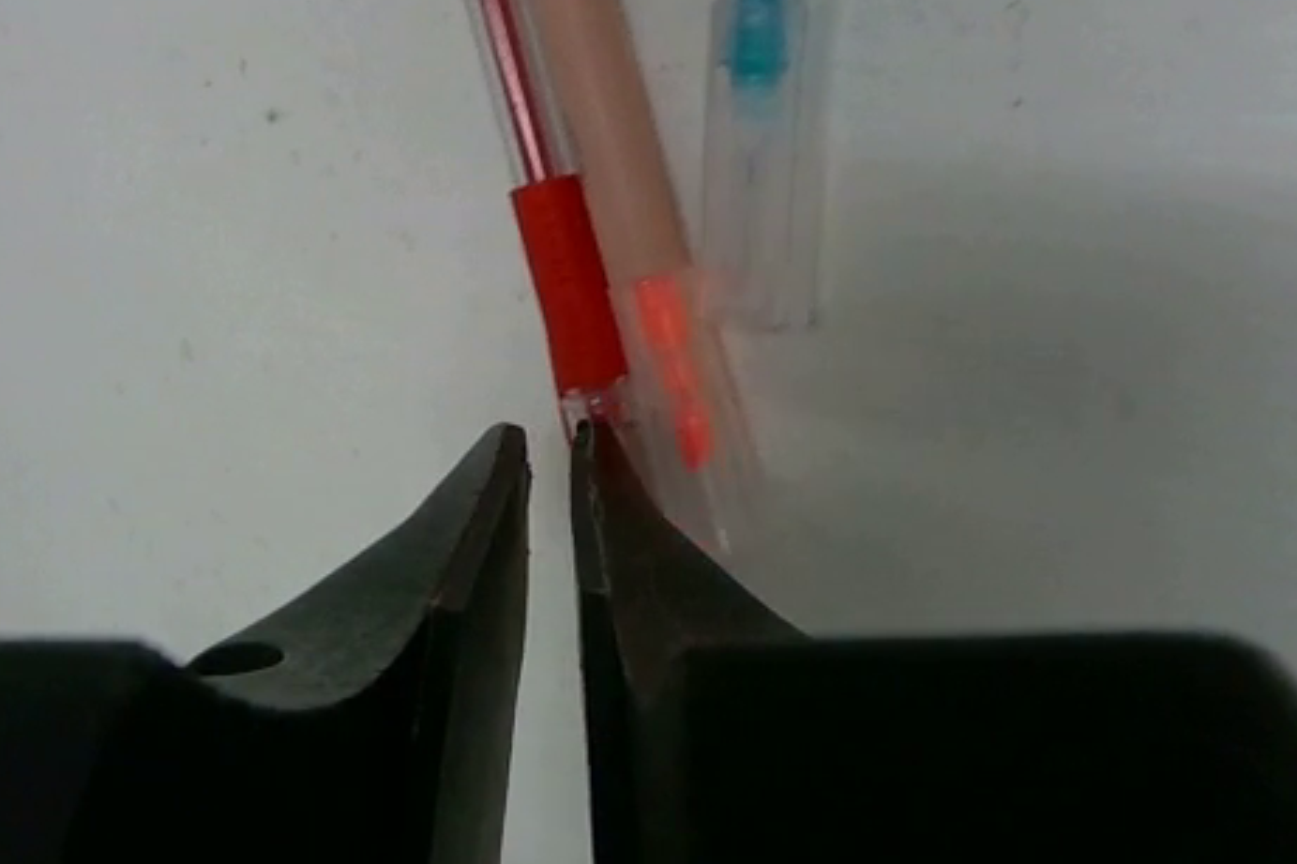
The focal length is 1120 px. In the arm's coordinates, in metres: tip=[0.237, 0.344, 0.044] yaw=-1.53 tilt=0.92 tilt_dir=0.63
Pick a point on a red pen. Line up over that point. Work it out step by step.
Red pen: at (502, 12)
Going straight down, the gripper lands at: (623, 418)
Offset right in the image ≈ -0.016 m
Offset up in the image ≈ 0.059 m
Image right, in the arm's axes = (cos(yaw), sin(yaw)) = (cos(-1.53), sin(-1.53)) = (0.041, -0.999)
Image up, in the arm's axes = (-sin(yaw), cos(yaw)) = (0.999, 0.041)
Move = offset right × image right + offset up × image up = -0.016 × (0.041, -0.999) + 0.059 × (0.999, 0.041) = (0.058, 0.018) m
Goal = tip + move = (0.237, 0.344) + (0.058, 0.018) = (0.295, 0.362) m
Distance to move = √(0.058² + 0.018²) = 0.061 m
Lined up before the move (within 0.02 m)? 0.061 ≥ 0.02, so no
